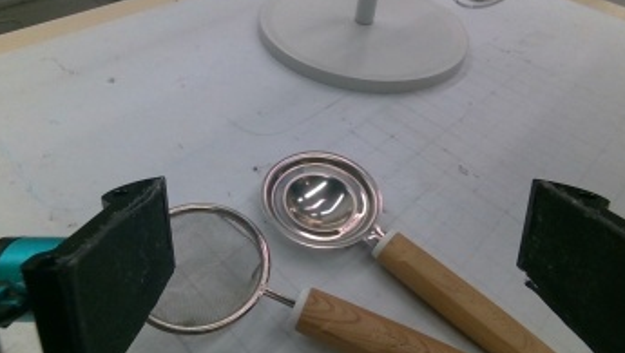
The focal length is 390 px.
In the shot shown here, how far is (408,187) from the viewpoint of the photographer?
0.266m

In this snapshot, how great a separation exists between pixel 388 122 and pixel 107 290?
0.874 feet

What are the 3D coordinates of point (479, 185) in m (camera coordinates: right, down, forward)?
(0.115, 0.006, 0.273)

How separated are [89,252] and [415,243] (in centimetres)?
20.1

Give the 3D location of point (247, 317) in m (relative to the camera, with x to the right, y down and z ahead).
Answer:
(-0.033, 0.071, 0.198)

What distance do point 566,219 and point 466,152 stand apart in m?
0.235

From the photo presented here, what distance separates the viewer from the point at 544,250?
0.074 m

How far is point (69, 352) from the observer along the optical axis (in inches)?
2.40

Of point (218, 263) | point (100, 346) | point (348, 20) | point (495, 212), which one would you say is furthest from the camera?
point (348, 20)

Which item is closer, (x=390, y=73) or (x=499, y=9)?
(x=390, y=73)

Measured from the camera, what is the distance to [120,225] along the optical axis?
0.239ft

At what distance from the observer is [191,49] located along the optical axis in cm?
35.5

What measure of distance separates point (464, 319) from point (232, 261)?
0.405ft

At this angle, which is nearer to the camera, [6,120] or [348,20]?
[6,120]

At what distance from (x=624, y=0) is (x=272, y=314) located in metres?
2.610

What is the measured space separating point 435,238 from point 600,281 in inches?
7.14

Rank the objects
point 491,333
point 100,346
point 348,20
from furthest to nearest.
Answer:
point 348,20, point 491,333, point 100,346

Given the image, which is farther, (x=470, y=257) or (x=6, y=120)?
(x=6, y=120)

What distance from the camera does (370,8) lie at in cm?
37.7

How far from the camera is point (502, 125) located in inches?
12.58

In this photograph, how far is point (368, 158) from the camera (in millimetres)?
281

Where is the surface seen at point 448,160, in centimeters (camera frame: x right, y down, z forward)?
(9.8, -1.2, 28.6)

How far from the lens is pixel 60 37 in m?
0.353
